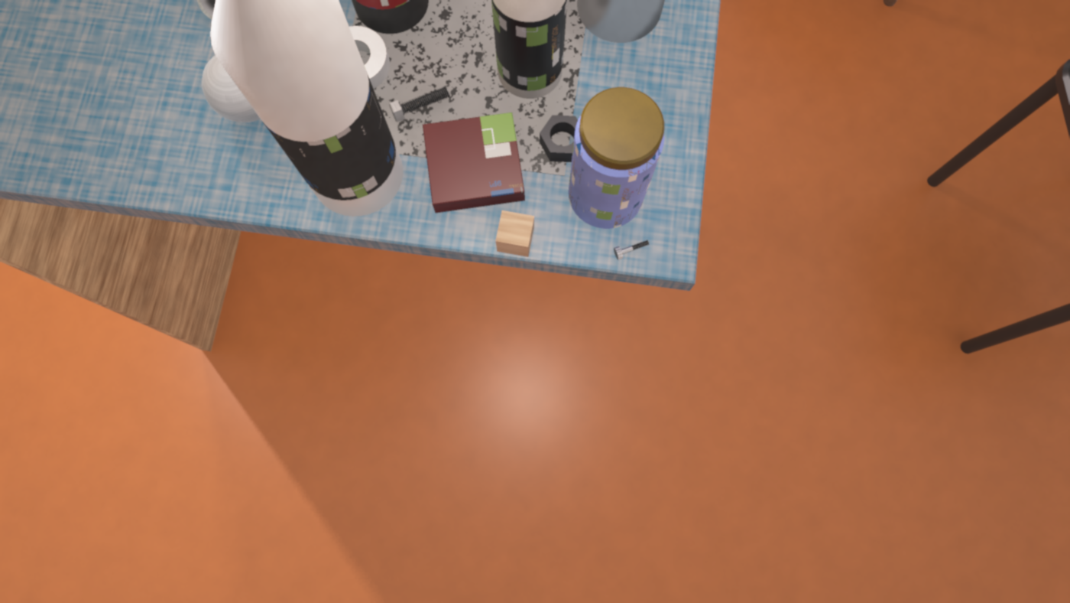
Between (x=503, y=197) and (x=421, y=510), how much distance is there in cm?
98.8

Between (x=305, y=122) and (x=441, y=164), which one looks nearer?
(x=305, y=122)

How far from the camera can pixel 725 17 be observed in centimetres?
180.1

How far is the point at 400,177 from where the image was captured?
28.05 inches

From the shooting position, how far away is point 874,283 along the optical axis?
5.374ft

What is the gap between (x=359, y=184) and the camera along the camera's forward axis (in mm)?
649

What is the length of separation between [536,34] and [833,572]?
1.282m

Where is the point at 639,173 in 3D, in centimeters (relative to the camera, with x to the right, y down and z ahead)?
(8.2, -10.0, 59.2)

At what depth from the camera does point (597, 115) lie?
58.2 centimetres

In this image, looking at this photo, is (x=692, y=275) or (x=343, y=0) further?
(x=343, y=0)

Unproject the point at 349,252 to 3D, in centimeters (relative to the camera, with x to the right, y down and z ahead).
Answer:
(-40.6, -10.8, 165.3)

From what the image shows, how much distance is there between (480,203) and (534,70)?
0.432 feet

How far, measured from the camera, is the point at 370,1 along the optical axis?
2.341ft

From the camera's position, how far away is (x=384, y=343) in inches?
63.11

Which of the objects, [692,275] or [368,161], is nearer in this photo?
[368,161]

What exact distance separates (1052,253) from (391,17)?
158.1 centimetres

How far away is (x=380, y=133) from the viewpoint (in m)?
0.622
